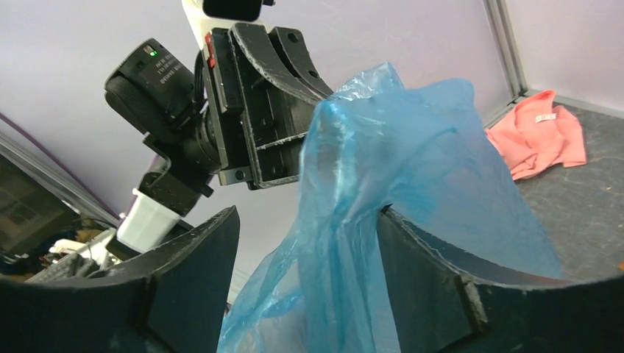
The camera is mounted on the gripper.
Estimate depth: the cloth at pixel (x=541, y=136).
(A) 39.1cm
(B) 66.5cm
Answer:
B
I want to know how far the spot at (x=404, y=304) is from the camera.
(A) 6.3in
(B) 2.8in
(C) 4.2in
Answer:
C
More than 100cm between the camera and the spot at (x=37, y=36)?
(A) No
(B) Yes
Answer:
A
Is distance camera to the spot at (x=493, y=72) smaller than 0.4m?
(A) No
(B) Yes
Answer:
A
